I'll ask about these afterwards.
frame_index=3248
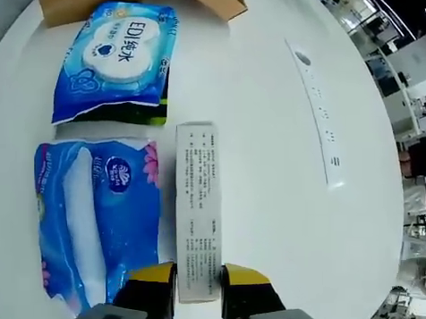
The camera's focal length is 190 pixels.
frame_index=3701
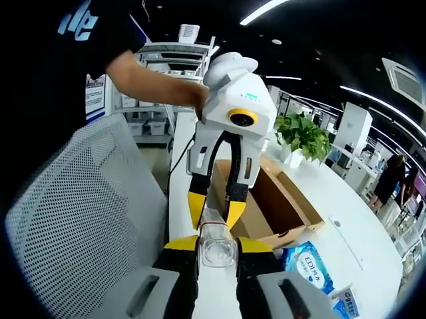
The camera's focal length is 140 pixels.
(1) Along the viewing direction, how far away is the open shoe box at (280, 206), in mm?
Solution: Roughly 356 mm
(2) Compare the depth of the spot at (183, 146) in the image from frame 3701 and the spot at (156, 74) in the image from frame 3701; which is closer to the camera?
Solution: The spot at (156, 74) in the image from frame 3701
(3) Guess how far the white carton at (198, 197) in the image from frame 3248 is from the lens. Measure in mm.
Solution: Roughly 110 mm
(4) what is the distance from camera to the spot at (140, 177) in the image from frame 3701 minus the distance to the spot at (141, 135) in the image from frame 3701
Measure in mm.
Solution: Roughly -1943 mm
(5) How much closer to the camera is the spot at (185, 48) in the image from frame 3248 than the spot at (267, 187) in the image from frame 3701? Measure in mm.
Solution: 198 mm
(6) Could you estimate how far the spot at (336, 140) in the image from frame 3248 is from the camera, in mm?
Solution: Roughly 285 mm
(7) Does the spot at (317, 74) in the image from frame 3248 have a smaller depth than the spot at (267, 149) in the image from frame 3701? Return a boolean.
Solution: True
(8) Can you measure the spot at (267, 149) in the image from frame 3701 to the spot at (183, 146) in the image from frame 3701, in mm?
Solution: Roughly 552 mm
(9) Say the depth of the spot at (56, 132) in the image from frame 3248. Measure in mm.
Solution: Roughly 140 mm
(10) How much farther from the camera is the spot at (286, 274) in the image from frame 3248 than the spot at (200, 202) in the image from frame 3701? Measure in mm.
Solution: 32 mm
